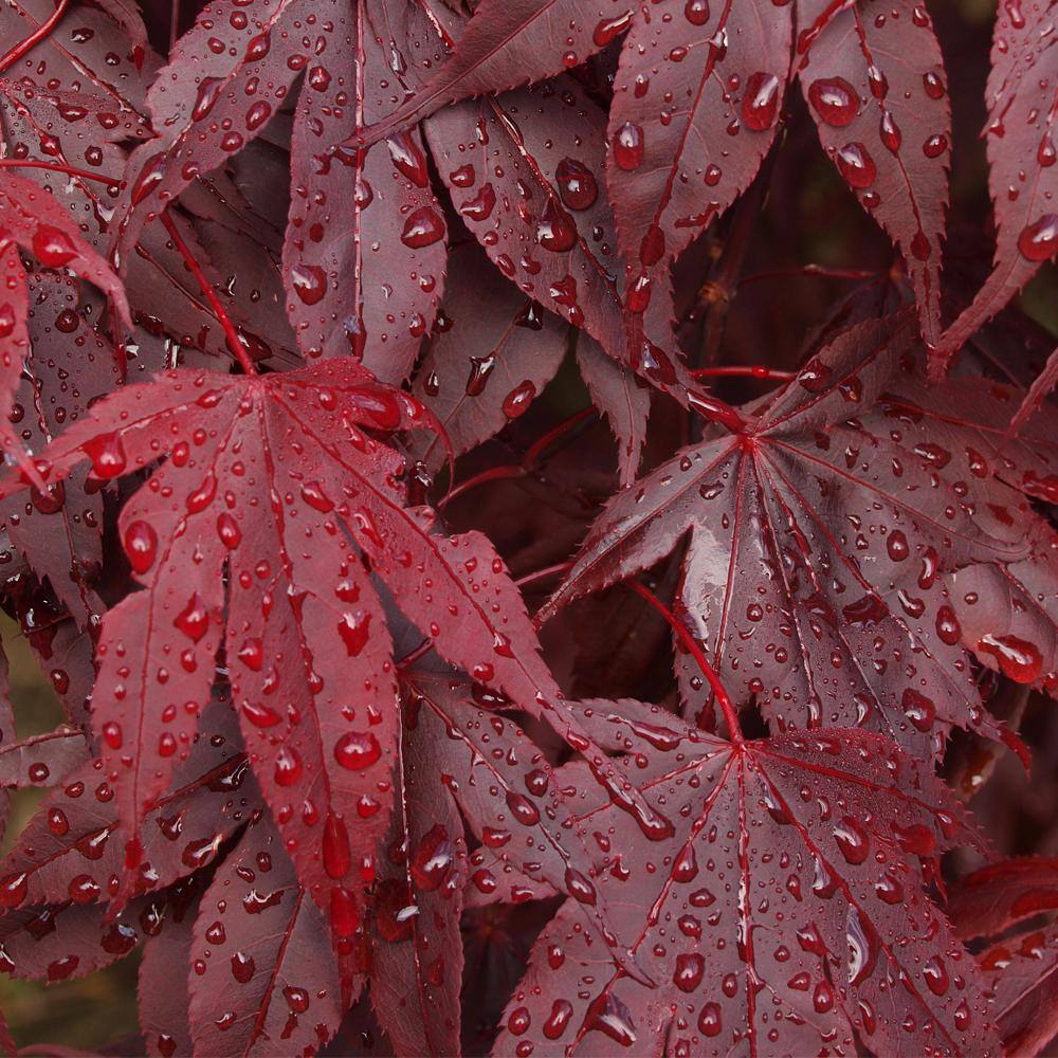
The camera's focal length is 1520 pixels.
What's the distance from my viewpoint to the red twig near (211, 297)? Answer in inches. 5.9
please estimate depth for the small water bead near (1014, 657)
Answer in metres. 0.165
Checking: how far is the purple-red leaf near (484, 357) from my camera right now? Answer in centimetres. 16.3
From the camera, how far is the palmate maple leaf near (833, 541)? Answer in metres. 0.165
